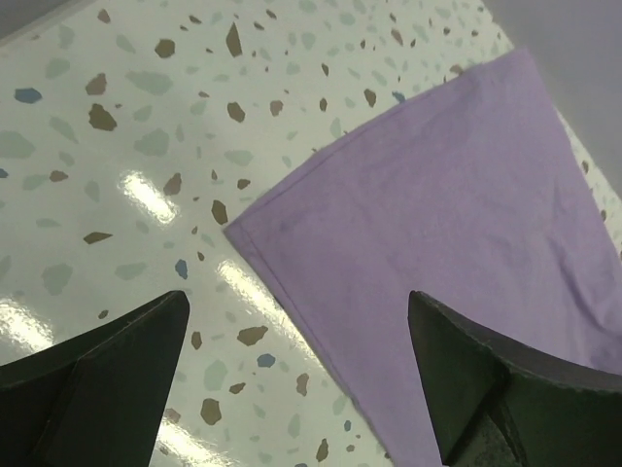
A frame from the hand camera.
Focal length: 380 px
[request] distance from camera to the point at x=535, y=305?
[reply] 470 millimetres
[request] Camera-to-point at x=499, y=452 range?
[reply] 77 millimetres
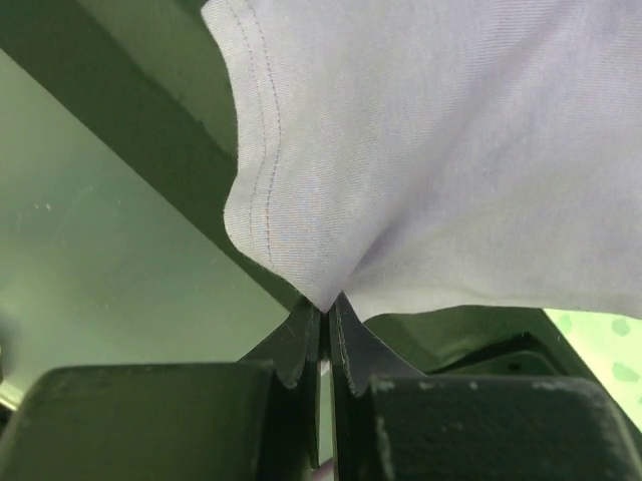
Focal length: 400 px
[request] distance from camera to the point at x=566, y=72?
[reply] 123 millimetres
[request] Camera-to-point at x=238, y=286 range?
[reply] 224 millimetres
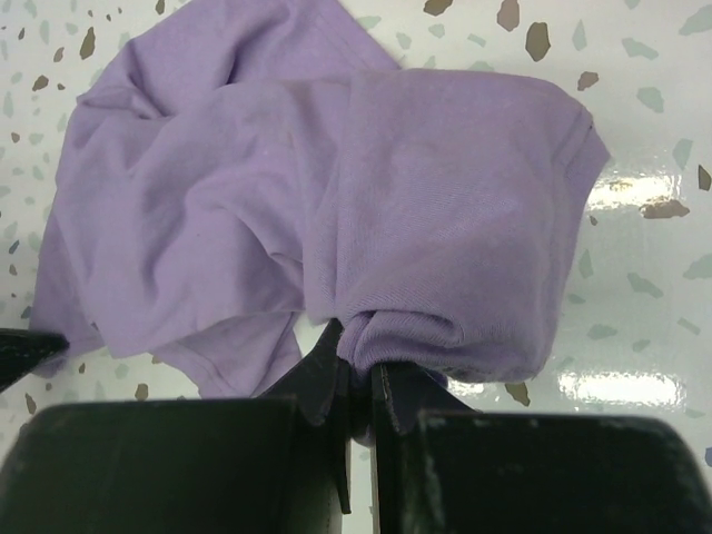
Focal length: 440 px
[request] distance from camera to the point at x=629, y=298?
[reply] 222 millimetres
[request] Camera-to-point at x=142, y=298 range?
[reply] 254 millimetres
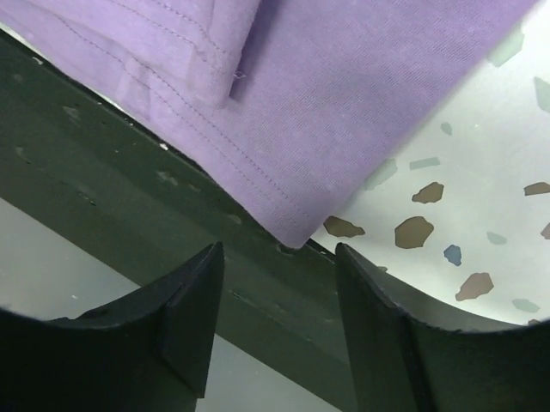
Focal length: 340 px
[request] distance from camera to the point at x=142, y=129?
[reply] 155 millimetres
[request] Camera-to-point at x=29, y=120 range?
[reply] 169 millimetres
